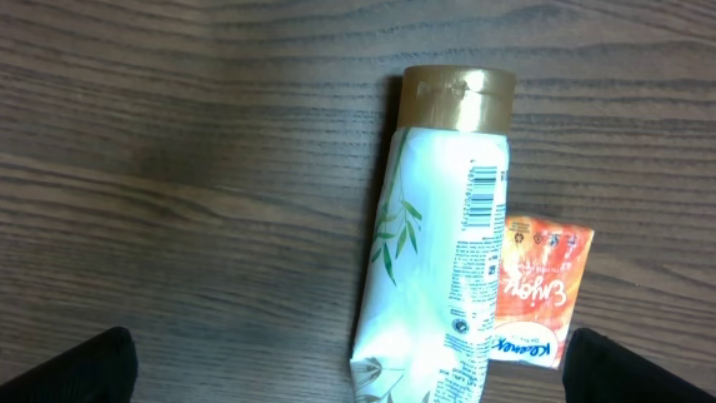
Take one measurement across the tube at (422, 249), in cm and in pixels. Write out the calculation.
Physical size ≈ 5.8 cm
Endpoints: (372, 240), (499, 264)
Size in the image = √((499 − 372)² + (264 − 240)²) = 129 px
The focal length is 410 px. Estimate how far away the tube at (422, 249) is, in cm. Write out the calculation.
Depth = focal length × physical size / size in the image = 410 × 5.8 / 129 = 18.4 cm
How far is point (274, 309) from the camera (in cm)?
21.6
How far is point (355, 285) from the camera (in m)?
0.218
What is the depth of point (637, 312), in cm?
24.0
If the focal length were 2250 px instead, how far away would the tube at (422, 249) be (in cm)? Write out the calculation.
Depth = focal length × physical size / size in the image = 2250 × 5.8 / 129 = 101.2 cm
